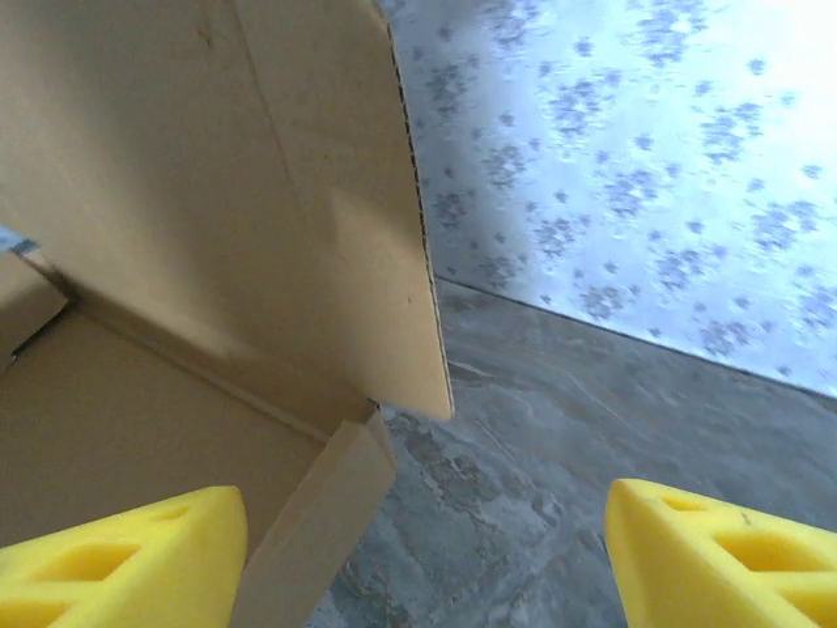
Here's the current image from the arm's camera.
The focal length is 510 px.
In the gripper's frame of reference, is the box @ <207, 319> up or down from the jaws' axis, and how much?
0.033 m down
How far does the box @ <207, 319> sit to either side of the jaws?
0.101 m to the left
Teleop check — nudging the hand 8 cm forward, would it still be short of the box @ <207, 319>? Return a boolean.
true
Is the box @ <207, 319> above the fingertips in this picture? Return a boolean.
true
